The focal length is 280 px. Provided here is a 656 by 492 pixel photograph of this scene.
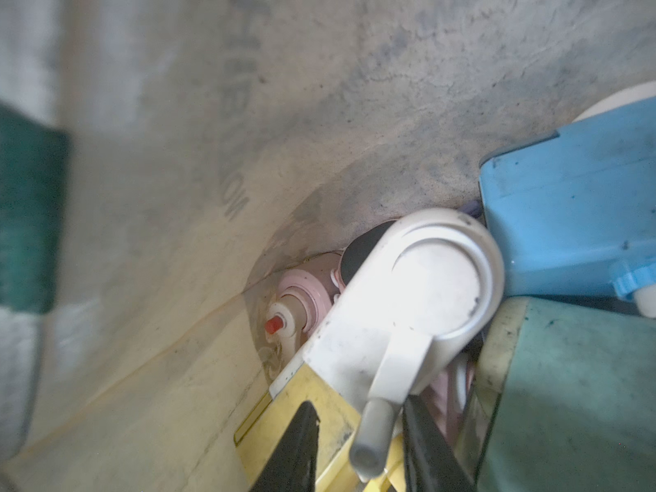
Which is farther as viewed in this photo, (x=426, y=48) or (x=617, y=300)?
(x=617, y=300)

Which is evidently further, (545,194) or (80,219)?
(545,194)

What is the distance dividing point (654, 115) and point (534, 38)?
51 mm

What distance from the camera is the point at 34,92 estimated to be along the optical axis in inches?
1.68

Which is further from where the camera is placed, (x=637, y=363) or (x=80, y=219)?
(x=637, y=363)

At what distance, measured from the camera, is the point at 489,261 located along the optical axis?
94 millimetres

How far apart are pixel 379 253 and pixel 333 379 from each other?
5.4cm

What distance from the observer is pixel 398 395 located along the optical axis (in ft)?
0.303

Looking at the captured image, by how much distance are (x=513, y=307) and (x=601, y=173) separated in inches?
2.24

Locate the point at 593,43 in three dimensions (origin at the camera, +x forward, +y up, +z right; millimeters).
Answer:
(95, 65, 91)

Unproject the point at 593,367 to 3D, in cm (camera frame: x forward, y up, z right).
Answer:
(9.7, -4.1, 9.5)

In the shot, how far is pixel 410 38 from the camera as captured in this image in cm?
8.5

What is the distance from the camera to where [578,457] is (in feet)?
0.290

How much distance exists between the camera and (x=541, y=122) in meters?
0.121

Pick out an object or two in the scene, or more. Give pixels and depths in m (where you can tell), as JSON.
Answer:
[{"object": "blue sharpener", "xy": [593, 205], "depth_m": 0.101}, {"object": "green sharpener", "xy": [602, 396], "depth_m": 0.093}, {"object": "yellow sharpener", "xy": [329, 405]}]

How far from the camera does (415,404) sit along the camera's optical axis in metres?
0.084

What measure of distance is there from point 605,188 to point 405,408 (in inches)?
4.07

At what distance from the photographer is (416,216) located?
0.101 meters
